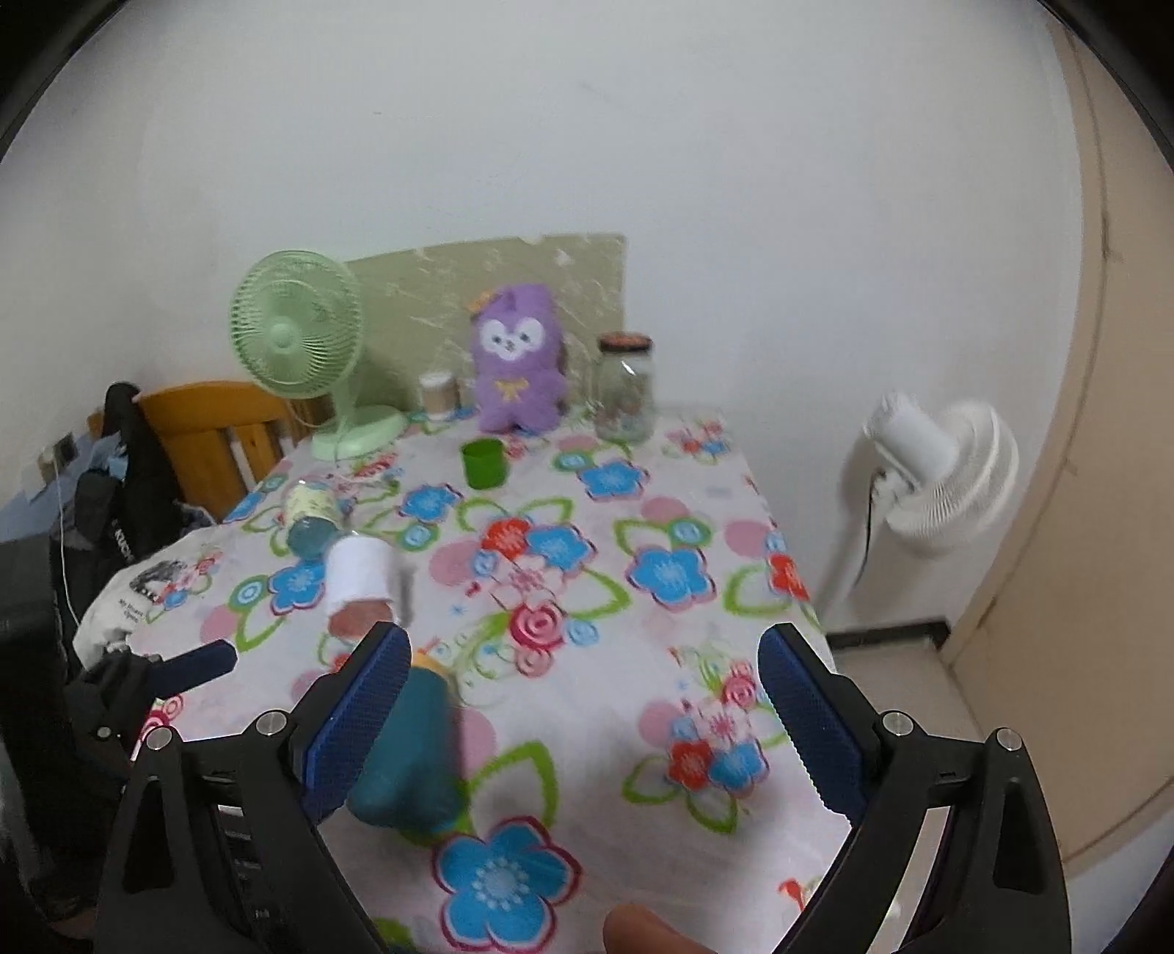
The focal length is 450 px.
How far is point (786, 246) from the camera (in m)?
0.580
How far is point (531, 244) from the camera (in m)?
0.603
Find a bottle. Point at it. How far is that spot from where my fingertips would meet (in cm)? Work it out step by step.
Where the fingertips would meet: pixel (587, 626), depth ≈ 12.9 cm
Bottle: pixel (621, 382), depth ≈ 57.6 cm
Forward = object depth − fingertip depth = 57.6 − 12.9 = 44.7 cm
Right of the fingertips ≈ 4.9 cm
Down from the fingertips ≈ -19.3 cm
Distance = √(forward² + right² + down²) = √(44.7² + 4.9² + (-19.3)²) = 48.9 cm
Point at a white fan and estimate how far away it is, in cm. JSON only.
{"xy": [955, 465], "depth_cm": 52.2}
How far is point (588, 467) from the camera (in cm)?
57.0
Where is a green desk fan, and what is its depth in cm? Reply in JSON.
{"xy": [295, 316], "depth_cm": 45.8}
